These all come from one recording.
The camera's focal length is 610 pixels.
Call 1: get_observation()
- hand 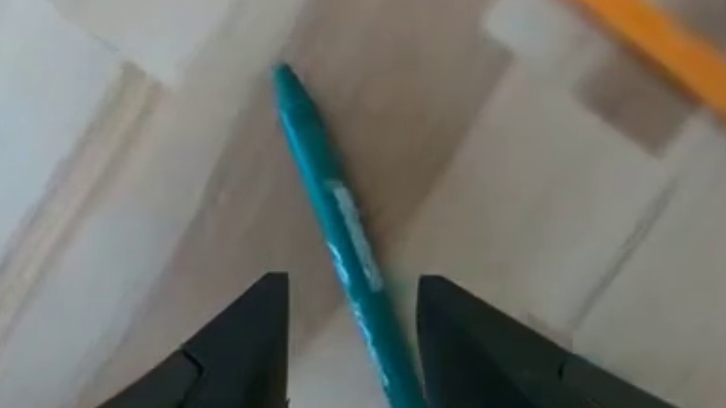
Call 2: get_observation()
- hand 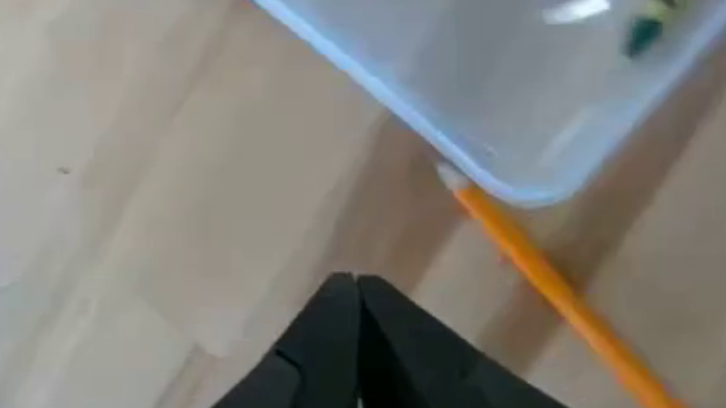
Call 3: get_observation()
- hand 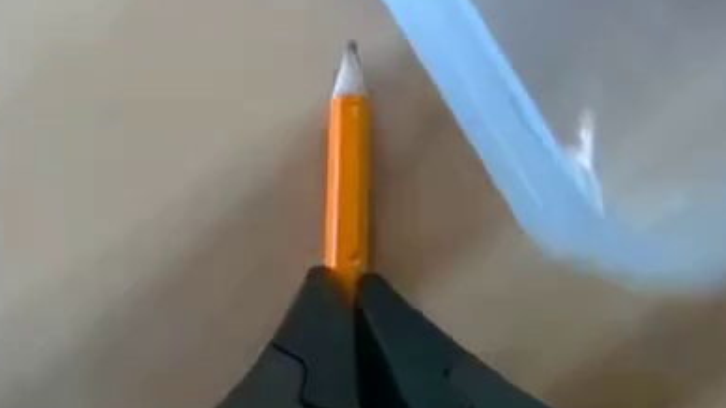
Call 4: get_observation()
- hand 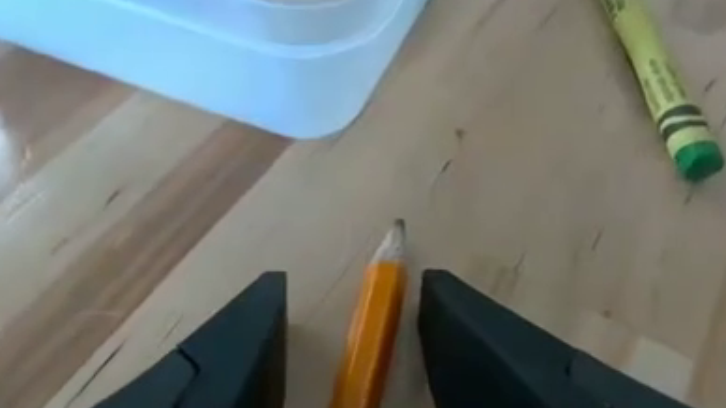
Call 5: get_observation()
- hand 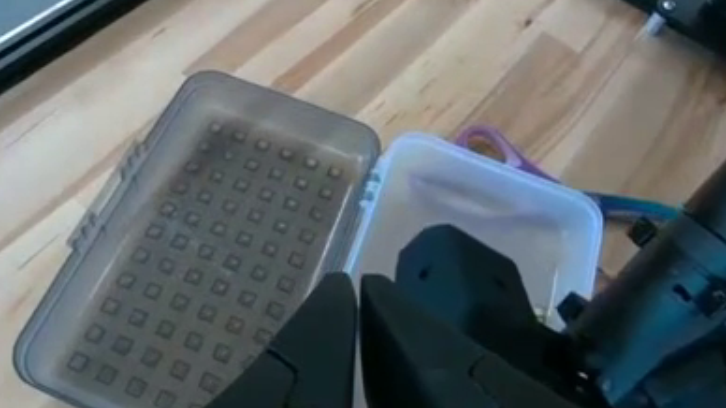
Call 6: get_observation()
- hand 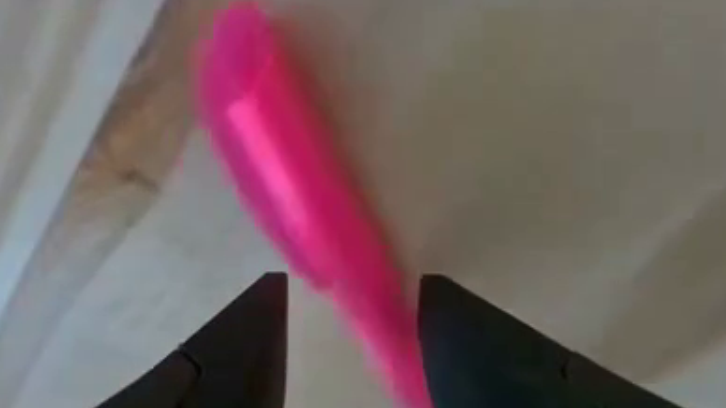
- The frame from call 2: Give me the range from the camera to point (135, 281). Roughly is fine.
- around 0.22 m
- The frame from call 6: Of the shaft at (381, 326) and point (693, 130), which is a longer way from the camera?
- the shaft at (381, 326)
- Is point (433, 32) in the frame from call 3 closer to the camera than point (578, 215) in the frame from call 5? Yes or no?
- yes
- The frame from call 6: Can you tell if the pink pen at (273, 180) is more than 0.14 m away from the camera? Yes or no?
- no
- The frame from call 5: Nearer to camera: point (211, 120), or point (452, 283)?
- point (452, 283)
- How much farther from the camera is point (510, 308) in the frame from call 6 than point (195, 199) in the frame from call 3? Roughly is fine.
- 0.02 m
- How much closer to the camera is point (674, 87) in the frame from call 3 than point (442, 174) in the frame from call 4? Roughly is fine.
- 0.04 m
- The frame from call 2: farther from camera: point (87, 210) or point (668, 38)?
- point (87, 210)
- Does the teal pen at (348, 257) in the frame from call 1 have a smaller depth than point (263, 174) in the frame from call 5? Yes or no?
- yes
